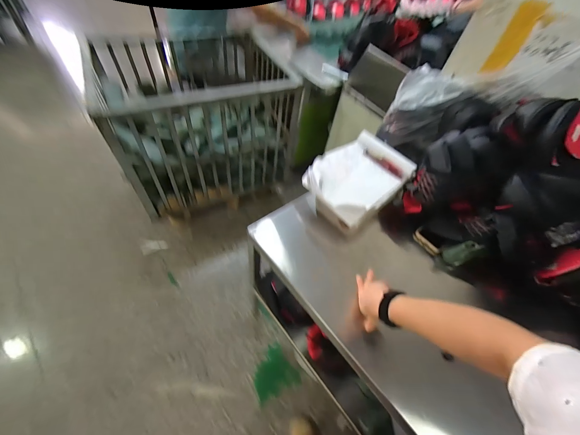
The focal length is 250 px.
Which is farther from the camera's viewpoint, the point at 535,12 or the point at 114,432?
the point at 114,432

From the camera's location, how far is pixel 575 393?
0.20 metres

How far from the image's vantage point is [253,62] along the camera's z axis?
1.52m

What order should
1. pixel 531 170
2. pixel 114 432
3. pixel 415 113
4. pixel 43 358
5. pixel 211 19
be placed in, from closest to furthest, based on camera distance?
1. pixel 531 170
2. pixel 415 113
3. pixel 114 432
4. pixel 43 358
5. pixel 211 19

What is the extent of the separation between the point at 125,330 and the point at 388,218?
4.154ft

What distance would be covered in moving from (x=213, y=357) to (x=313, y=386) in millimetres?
470

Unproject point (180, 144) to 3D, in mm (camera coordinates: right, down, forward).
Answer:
(-465, -309, 1065)

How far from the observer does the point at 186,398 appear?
1042 mm

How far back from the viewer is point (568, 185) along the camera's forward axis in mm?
587

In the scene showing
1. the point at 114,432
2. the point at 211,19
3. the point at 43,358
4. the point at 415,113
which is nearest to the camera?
the point at 415,113

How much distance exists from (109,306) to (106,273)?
0.27 meters

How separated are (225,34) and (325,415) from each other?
76.38 inches

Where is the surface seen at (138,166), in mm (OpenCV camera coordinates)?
(-634, -213, 1046)

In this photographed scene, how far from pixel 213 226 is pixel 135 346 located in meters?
0.69

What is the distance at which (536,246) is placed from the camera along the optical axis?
0.64 meters

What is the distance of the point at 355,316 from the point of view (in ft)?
2.07

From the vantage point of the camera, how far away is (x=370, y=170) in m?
0.71

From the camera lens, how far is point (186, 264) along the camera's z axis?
1.39m

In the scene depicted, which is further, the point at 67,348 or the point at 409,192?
the point at 67,348

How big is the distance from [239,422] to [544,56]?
1.58 m

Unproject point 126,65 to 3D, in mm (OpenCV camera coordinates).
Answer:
(-824, -766, 1259)

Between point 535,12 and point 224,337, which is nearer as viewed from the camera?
point 535,12

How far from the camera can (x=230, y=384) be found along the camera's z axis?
110.2cm
